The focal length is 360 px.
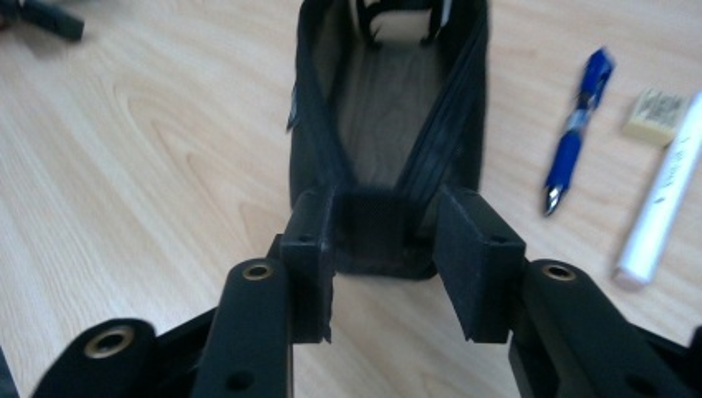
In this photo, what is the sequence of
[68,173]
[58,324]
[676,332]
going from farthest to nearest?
[68,173] > [58,324] > [676,332]

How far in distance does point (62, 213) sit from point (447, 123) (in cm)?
22.8

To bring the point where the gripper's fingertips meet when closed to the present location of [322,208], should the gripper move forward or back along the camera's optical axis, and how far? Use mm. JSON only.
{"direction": "back", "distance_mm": 23}

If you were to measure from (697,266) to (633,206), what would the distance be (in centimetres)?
3.6

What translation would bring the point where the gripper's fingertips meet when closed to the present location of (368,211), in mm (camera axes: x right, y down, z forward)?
(-4, -3, -10)

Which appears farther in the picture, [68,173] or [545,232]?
[68,173]

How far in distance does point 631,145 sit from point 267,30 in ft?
0.92

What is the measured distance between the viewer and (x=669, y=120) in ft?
0.64

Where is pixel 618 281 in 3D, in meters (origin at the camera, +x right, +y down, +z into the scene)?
(0.119, 0.037, 0.158)

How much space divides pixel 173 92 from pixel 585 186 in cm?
28.2

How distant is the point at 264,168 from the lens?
21.9 centimetres

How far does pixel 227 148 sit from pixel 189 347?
0.607 feet

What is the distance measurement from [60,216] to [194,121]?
0.10m

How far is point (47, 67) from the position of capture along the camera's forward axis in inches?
12.11

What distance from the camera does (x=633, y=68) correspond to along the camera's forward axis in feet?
0.79

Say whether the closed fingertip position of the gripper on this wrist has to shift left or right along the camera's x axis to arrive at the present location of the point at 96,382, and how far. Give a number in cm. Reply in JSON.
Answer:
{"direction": "left", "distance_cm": 4.3}

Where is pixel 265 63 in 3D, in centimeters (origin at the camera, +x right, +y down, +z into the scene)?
(-6.6, -10.5, 28.1)

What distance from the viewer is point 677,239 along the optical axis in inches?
6.70

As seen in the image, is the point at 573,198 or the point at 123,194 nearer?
the point at 573,198

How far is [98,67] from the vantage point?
301mm

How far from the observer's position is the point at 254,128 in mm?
240

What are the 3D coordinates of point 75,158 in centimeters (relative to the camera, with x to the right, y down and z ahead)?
(-18.5, -2.7, 24.0)

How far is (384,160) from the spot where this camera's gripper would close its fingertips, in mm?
105

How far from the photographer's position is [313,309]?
0.08 m

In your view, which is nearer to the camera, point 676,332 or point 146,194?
point 676,332

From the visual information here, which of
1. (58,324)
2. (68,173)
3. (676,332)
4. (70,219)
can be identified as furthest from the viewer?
(68,173)

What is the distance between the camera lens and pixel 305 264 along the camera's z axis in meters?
0.07
